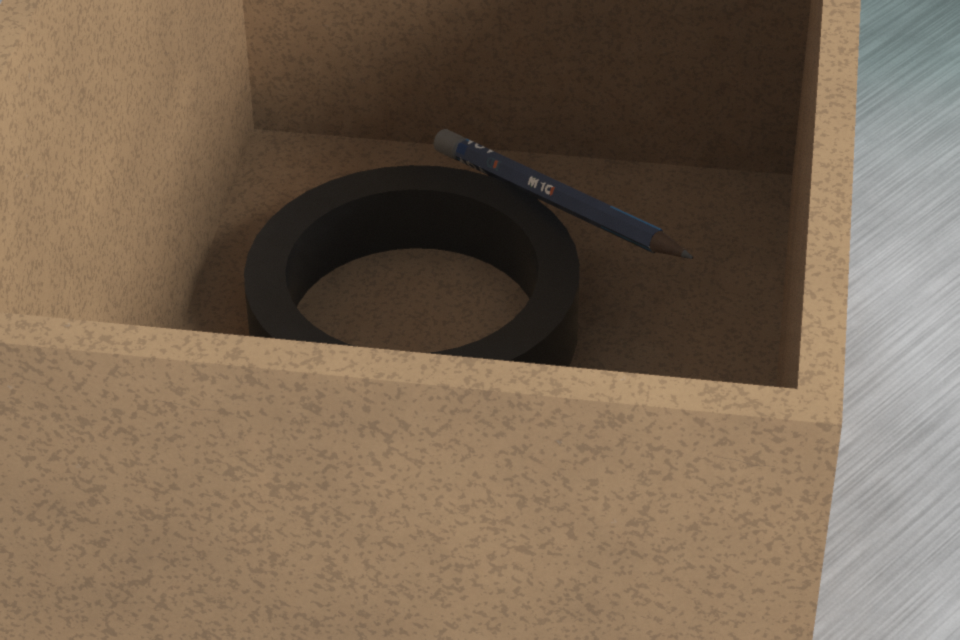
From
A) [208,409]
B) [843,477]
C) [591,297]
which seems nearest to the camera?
[208,409]

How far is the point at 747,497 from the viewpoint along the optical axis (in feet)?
1.46

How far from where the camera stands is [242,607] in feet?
1.60

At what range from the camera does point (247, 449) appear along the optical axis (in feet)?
1.50

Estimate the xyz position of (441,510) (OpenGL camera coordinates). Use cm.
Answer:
(-0.8, -3.8, -46.0)

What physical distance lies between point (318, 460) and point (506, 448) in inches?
1.53

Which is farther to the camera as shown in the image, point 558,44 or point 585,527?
point 558,44

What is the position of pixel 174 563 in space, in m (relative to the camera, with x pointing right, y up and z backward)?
(-0.065, -0.052, -0.483)

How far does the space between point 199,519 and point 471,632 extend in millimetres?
63

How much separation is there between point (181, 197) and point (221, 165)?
49 mm

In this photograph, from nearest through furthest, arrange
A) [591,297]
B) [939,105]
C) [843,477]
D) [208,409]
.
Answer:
1. [208,409]
2. [843,477]
3. [591,297]
4. [939,105]

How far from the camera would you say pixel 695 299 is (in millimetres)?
708

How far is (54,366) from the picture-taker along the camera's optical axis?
0.45 m

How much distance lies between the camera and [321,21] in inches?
29.21

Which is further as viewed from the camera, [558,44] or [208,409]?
[558,44]

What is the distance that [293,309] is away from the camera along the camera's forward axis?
2.198 ft

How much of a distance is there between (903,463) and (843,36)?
177mm

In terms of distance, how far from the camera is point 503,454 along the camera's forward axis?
0.45 meters

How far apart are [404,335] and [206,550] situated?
0.23 meters

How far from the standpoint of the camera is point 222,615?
49.2 centimetres

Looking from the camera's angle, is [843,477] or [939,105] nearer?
[843,477]

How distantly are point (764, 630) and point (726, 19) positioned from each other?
0.30 meters

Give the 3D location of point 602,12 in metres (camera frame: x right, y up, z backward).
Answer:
(0.039, 0.098, -0.724)
